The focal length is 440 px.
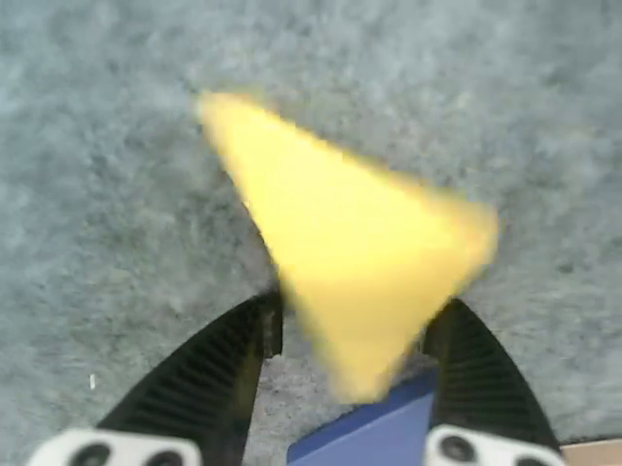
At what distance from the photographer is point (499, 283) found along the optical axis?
0.356 feet

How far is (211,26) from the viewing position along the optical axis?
7.9 centimetres

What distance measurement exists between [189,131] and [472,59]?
0.057 m

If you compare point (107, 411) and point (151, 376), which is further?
point (107, 411)

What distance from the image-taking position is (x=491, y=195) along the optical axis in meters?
0.095

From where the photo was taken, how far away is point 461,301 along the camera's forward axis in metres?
0.112

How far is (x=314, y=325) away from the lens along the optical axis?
0.371ft

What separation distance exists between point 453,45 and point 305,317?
0.234 feet

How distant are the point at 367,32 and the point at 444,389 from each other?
0.068 m

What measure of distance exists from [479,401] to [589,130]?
0.188 ft

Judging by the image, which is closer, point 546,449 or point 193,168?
point 546,449

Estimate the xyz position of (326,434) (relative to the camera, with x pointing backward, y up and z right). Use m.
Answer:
(-0.143, -0.066, 0.002)

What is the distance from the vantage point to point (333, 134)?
0.089 m

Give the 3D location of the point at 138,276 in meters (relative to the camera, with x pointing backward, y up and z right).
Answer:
(-0.113, -0.011, -0.047)

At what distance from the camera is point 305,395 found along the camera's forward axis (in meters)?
0.136

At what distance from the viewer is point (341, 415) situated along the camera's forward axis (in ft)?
0.463

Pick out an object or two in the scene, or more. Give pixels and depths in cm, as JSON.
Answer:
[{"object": "yellow triangle", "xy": [351, 244], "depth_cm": 10.0}]

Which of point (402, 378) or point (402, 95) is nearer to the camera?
point (402, 95)
